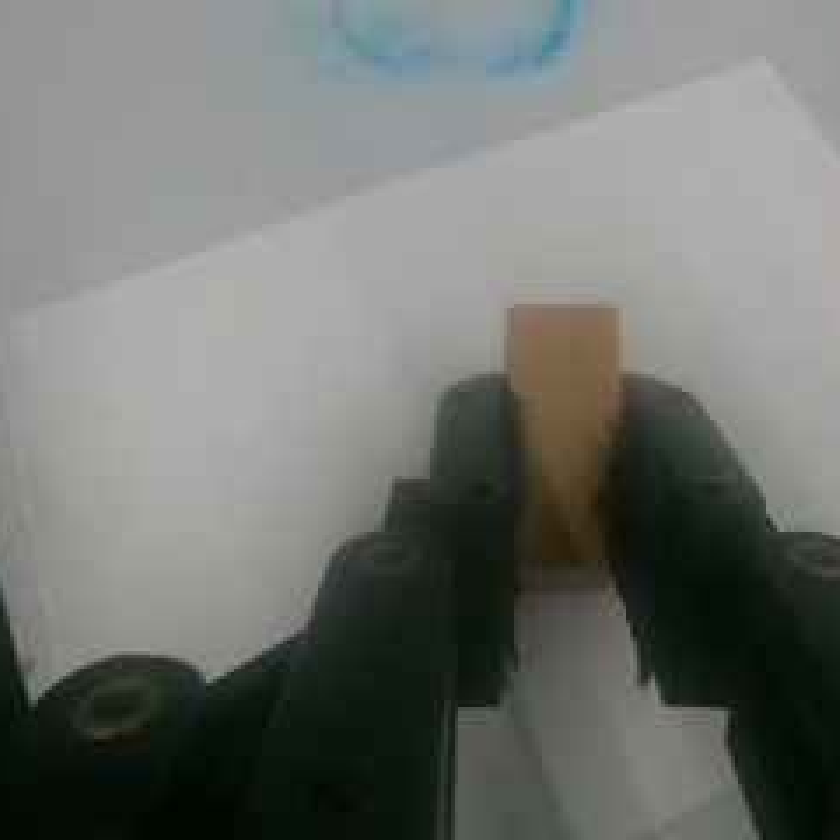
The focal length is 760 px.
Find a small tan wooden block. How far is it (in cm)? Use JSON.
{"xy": [565, 372], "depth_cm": 10.0}
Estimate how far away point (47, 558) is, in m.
0.111
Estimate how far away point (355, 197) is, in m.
0.136
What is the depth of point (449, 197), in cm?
13.6
